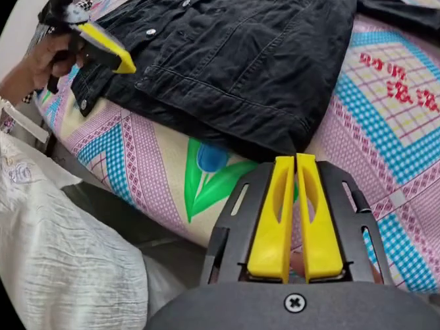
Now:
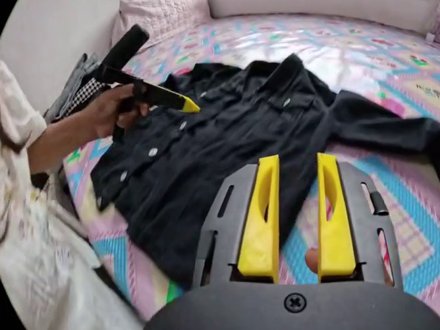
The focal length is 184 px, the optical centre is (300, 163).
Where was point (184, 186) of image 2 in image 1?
[199, 41]
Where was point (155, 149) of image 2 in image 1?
[153, 30]
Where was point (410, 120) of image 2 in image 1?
[423, 8]
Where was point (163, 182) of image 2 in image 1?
[170, 44]
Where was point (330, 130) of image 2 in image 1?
out of view
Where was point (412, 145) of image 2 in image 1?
[429, 23]
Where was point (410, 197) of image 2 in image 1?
[432, 66]
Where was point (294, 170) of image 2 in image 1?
[330, 18]
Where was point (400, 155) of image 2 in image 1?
[417, 35]
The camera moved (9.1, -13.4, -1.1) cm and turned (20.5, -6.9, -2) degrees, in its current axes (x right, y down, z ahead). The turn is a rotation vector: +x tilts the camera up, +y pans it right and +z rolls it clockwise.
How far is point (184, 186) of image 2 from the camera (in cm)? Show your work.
Same point in image 1: (199, 41)
Lens distortion: too large to triangulate
Depth ≈ 28.9 cm
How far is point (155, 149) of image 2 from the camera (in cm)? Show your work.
Same point in image 1: (153, 30)
Lens distortion: too large to triangulate
Depth ≈ 34.7 cm
